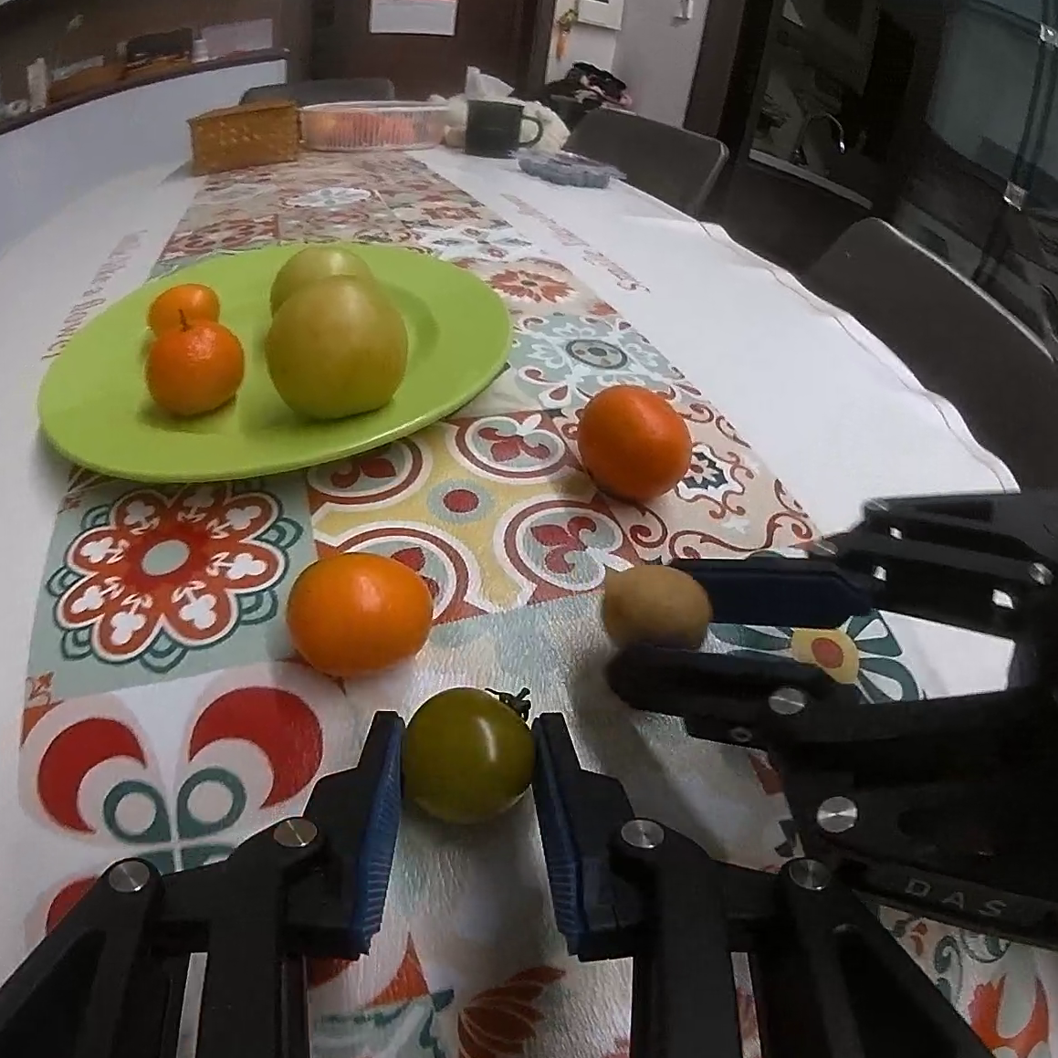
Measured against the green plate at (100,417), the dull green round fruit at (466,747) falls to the right in the image.
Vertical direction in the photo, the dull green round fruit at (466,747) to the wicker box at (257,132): up.
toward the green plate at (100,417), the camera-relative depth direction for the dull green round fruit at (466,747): farther
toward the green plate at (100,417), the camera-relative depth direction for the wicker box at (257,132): closer
